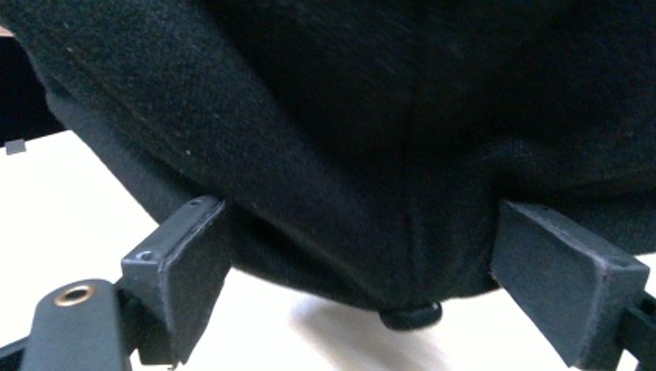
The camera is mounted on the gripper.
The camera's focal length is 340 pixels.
depth of the small button at pixel (411,317)
1) 13 centimetres 2) 9 centimetres 3) 7 centimetres
1) 13 centimetres
Looking at this photo, what's the depth of point (562,160)?
1) 4 centimetres 2) 6 centimetres 3) 2 centimetres 4) 8 centimetres
4) 8 centimetres
Need the closer of point (245,354) and point (189,103) to the camera.
1) point (189,103) 2) point (245,354)
1) point (189,103)
